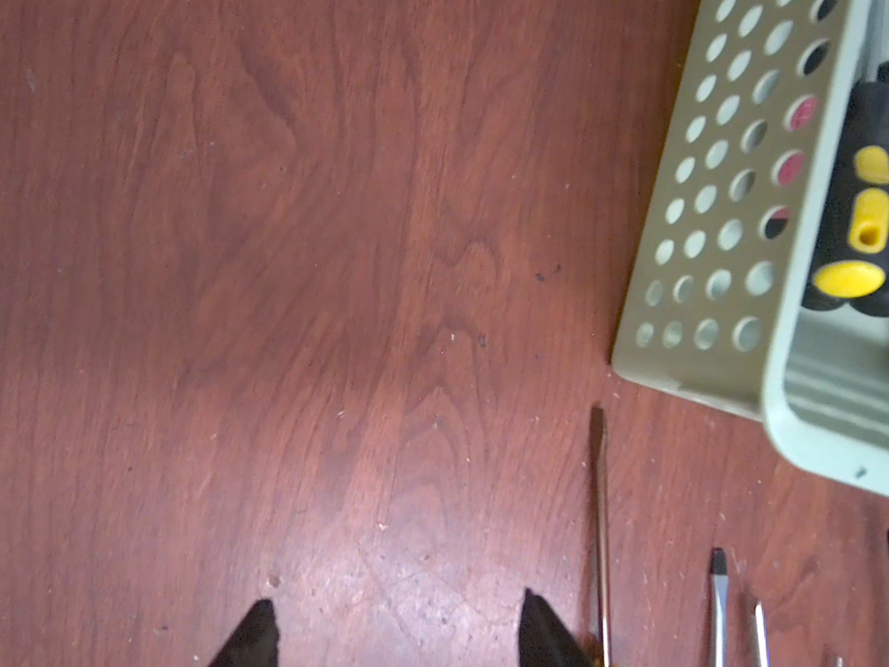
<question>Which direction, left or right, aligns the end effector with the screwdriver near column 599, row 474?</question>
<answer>Right</answer>
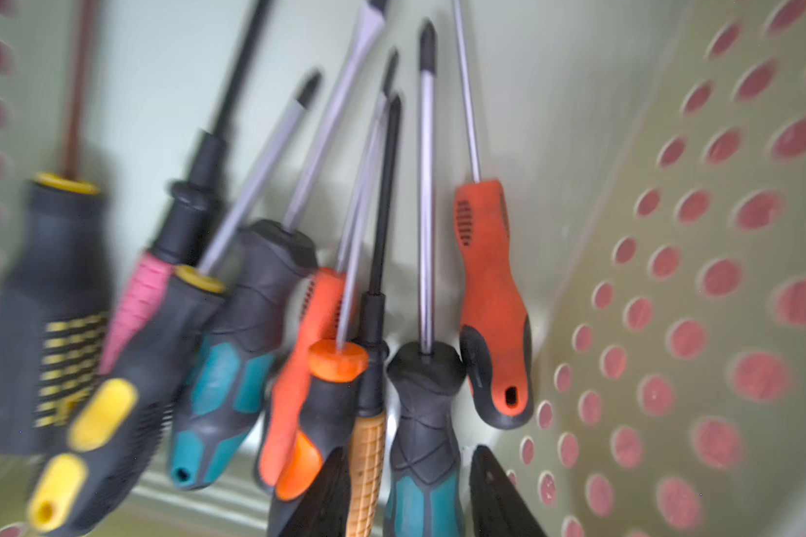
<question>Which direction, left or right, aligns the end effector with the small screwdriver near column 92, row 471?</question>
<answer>Left</answer>
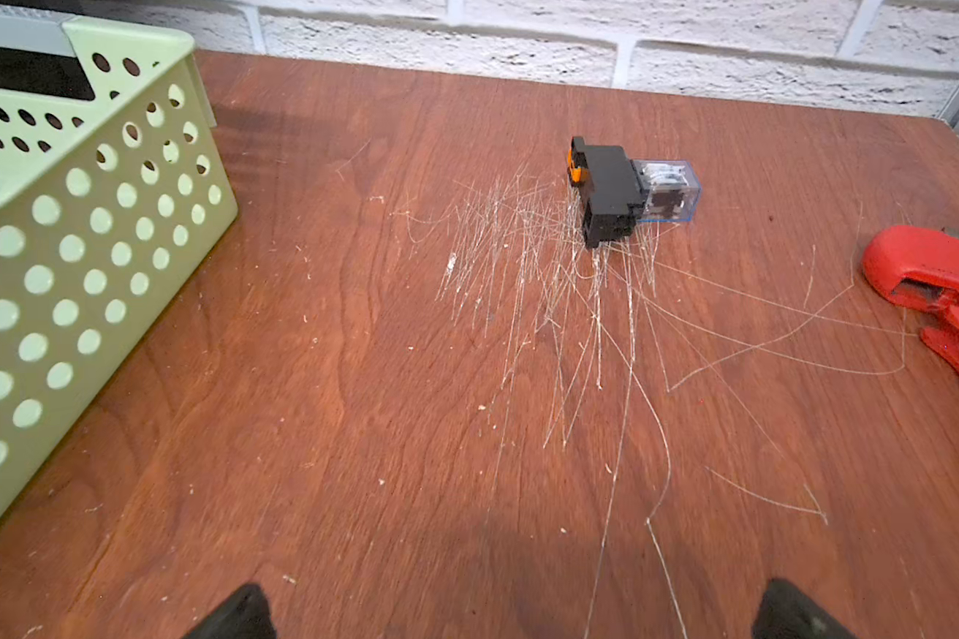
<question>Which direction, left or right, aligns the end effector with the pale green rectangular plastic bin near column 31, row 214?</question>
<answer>Left</answer>
